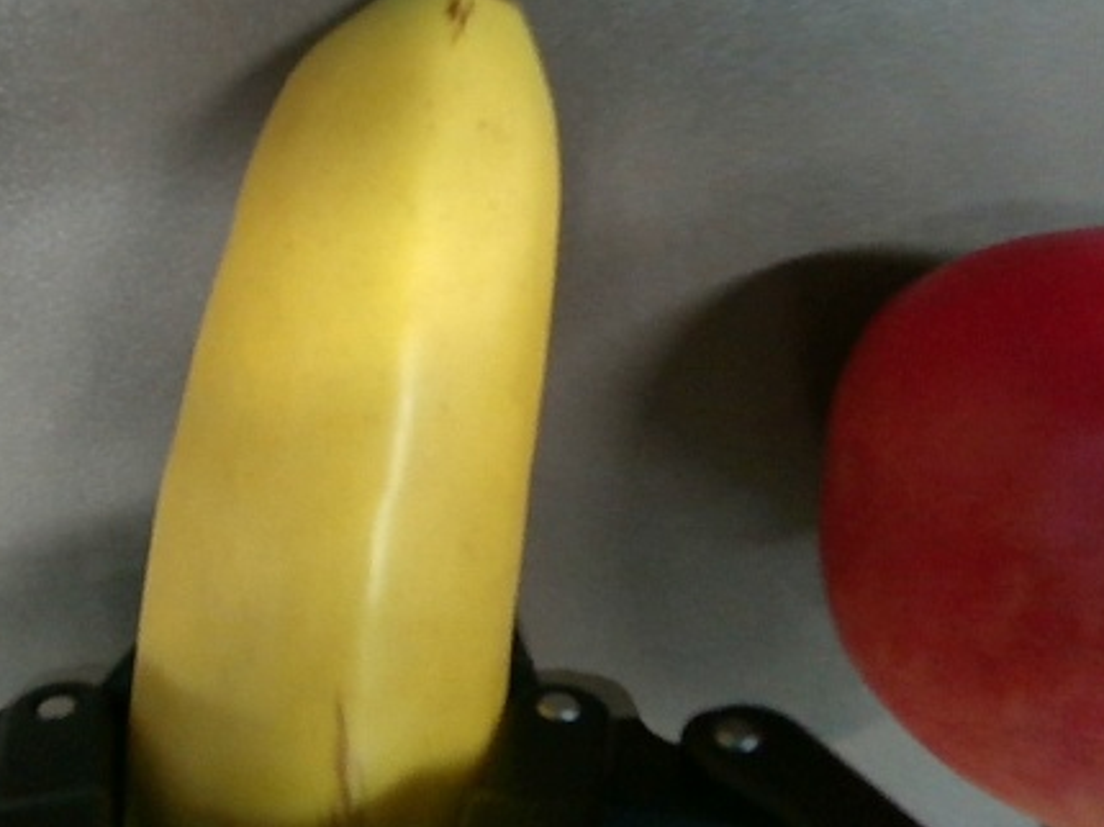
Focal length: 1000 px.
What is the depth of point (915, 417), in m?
0.114
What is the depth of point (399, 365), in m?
0.102
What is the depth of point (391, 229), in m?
0.105
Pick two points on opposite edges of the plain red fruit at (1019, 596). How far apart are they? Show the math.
Real size ≈ 6.6 cm
Edge pixels: (1019, 240), (1019, 807)
Size in the image = 807 - 240 = 567 px
